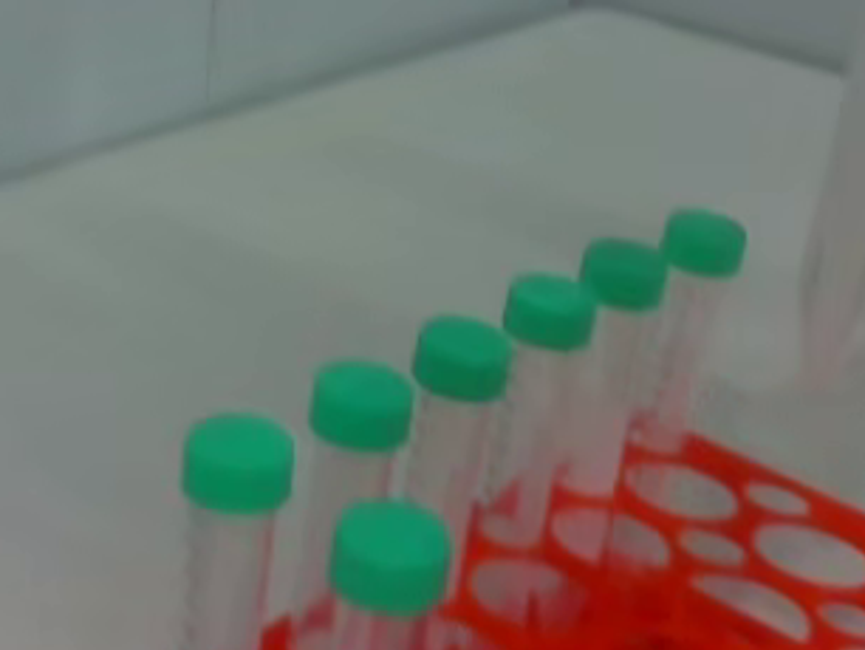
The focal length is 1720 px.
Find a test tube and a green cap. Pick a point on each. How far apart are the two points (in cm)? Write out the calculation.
Test tube: at (241, 456), depth: about 32.4 cm
Green cap: at (391, 544), depth: about 30.3 cm
Offset across the image: about 2.8 cm
Depth offset = 32.4 - 30.3 = 2.1 cm
Distance = sqrt(offset across the image^2 + depth offset^2) = sqrt(2.8^2 + 2.1^2) = 3.5 cm
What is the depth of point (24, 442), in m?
0.546
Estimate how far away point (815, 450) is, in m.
0.598
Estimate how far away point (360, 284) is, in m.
0.683
